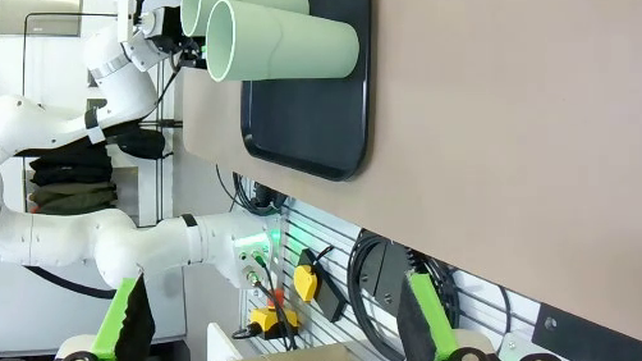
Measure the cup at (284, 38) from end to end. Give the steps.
True size ~ 17.0 cm
Edge pixels: (206, 41), (356, 36)
Apparent size = sqrt((356 - 206)**2 + (41 - 36)**2) = 150 px
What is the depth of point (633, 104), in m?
0.238
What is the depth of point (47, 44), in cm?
390.0
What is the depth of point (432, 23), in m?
0.409
